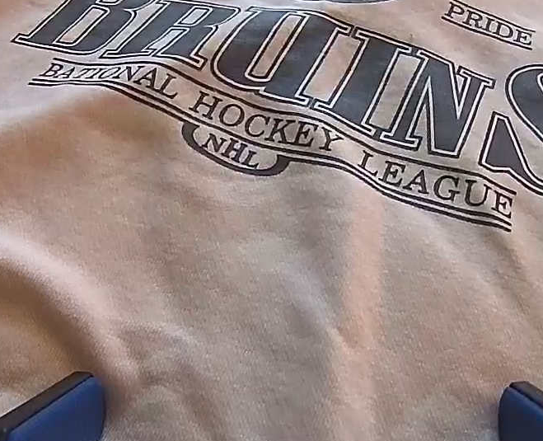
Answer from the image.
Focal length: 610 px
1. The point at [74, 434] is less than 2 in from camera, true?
No
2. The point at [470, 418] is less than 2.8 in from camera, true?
No
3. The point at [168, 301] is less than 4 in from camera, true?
No
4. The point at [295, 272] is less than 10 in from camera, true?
Yes
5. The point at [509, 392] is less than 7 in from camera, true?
Yes
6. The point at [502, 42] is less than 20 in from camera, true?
Yes
